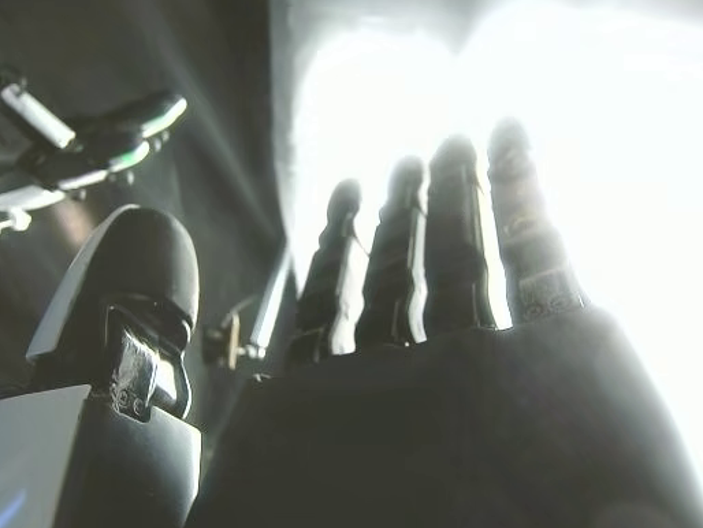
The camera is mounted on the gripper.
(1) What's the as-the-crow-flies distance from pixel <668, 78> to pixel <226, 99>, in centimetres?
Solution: It's about 44.7 centimetres.
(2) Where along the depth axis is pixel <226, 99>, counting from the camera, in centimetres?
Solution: Looks like 54.6 centimetres.
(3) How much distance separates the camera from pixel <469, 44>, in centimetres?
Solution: 35.4 centimetres or so.
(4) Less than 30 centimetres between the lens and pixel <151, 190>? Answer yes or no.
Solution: No
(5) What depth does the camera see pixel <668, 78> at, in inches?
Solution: I'd say 10.8 inches.
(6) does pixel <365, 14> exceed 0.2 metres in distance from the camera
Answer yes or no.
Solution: Yes
